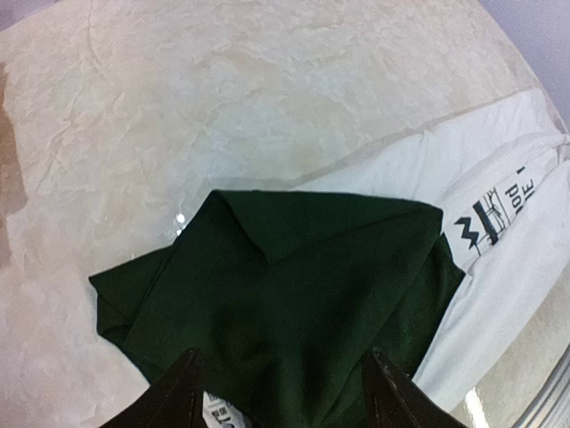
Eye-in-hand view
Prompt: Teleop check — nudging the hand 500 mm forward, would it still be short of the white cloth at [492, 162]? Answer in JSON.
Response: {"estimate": false}

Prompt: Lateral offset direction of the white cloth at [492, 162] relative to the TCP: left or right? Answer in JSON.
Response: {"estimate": "right"}

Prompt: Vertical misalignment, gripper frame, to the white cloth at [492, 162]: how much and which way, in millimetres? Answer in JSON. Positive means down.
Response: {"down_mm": -15}

